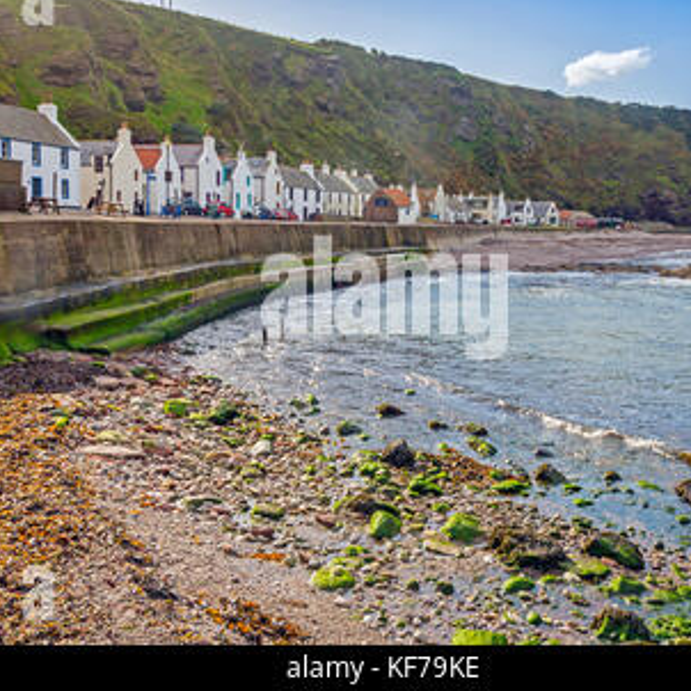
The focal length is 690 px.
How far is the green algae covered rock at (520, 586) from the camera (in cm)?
698.0
